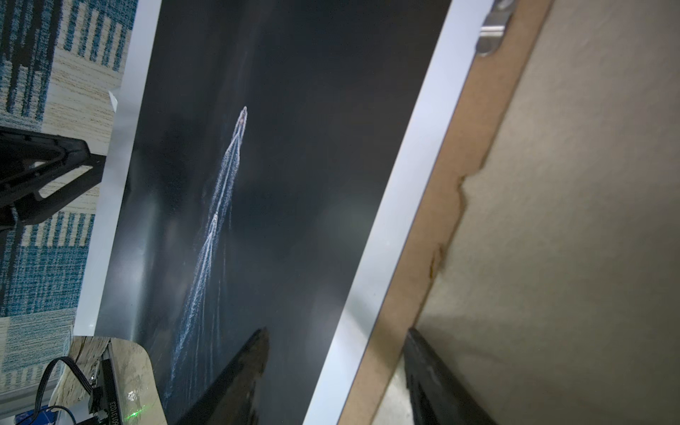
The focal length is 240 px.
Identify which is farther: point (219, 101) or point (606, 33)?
point (219, 101)

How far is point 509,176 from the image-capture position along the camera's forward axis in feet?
0.273

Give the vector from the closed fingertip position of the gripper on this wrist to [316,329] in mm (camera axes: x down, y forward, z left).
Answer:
(9, 33, 9)

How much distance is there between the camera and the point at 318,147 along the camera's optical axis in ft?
0.431

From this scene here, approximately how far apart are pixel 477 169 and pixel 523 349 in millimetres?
58

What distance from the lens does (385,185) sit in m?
0.109

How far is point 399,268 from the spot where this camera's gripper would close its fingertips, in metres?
0.040

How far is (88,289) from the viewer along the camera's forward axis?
0.827ft

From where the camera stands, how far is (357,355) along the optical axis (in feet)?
0.364

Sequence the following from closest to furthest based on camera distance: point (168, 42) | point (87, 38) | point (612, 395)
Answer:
point (612, 395), point (168, 42), point (87, 38)

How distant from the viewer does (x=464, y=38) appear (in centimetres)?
9.4

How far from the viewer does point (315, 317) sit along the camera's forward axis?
0.128 m

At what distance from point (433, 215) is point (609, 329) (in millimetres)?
56

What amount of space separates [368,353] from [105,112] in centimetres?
56.5

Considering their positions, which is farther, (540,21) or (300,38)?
(300,38)

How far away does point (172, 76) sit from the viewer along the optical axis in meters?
0.214

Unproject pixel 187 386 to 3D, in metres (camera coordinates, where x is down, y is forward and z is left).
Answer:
(0.140, 0.203, 0.126)

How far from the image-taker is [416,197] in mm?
101

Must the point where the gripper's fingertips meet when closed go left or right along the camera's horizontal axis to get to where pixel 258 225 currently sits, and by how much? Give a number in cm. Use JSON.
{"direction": "left", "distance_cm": 5.2}

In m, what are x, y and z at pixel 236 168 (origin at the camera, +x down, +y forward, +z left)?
(-0.029, 0.180, 0.076)

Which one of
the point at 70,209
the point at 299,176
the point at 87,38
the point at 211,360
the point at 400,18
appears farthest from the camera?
the point at 70,209

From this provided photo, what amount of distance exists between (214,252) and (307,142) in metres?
0.119

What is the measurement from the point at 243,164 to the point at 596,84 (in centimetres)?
17.8

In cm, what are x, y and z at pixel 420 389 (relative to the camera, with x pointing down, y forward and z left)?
(5.7, 8.1, -2.8)

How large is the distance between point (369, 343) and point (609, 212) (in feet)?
0.306

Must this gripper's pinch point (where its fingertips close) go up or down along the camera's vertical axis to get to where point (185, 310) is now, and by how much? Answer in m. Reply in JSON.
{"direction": "down", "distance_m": 0.034}

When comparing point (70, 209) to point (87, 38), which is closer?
point (87, 38)
